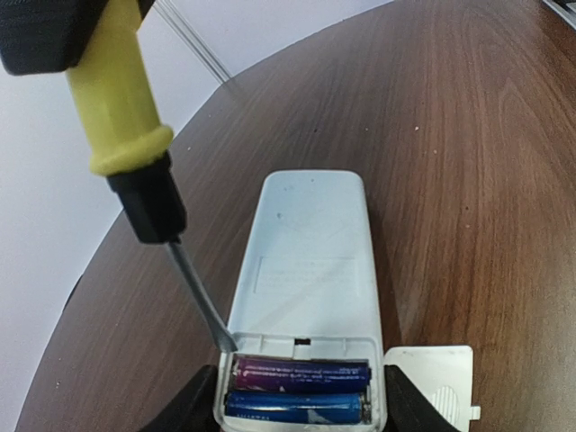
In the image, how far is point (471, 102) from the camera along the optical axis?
0.168m

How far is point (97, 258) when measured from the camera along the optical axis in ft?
1.460

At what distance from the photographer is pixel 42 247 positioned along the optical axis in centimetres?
43.7

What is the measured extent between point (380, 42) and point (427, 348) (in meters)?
0.354

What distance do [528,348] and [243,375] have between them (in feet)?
0.323

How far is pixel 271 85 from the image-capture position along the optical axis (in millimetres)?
444

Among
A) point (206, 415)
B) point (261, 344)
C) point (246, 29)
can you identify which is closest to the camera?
point (206, 415)

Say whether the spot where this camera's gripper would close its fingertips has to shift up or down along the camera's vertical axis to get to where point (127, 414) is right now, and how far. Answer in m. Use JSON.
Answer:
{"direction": "down", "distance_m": 0.088}

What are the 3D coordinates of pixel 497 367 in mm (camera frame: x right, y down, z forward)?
(71, 50, 82)

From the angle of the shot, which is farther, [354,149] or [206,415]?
[354,149]

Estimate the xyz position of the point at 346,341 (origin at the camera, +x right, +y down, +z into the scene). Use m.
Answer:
(0.016, 0.037, 0.091)

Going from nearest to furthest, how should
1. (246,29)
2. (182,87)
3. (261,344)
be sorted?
(261,344) → (246,29) → (182,87)

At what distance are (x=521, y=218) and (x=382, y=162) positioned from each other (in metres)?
0.095

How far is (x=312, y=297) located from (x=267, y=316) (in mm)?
17

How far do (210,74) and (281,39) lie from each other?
242 mm

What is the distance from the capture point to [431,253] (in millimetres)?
127

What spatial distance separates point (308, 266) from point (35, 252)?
58.7cm

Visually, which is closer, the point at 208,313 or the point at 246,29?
the point at 208,313

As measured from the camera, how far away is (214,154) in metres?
0.376

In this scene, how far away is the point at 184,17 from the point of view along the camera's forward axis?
65.6 cm

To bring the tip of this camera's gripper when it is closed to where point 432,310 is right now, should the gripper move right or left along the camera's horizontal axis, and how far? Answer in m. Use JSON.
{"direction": "right", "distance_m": 0.054}

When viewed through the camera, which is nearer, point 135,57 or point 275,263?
point 135,57

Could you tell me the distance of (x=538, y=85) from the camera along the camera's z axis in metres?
0.140

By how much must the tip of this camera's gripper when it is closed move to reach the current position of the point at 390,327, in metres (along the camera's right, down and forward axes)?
(0.039, -0.010, 0.025)

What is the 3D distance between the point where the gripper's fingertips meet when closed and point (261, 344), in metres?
0.019

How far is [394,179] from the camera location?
0.551 feet

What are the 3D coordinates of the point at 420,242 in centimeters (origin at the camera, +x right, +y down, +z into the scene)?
(5.9, 0.8, 13.4)
